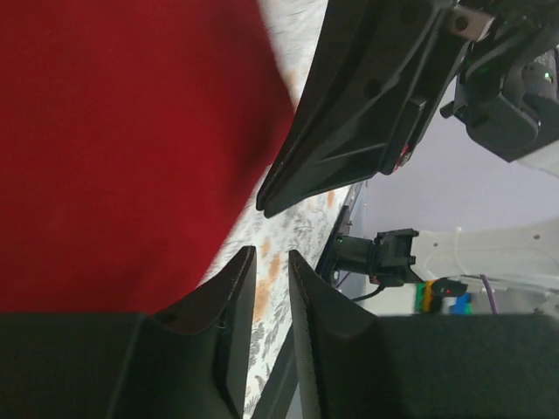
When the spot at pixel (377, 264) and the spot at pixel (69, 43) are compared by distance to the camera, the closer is the spot at pixel (69, 43).
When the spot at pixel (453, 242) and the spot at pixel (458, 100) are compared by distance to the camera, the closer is the spot at pixel (458, 100).
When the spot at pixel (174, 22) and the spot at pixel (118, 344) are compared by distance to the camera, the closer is the spot at pixel (118, 344).
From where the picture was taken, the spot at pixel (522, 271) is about 0.420 meters away.
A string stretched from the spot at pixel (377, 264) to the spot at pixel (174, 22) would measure 0.475 meters.
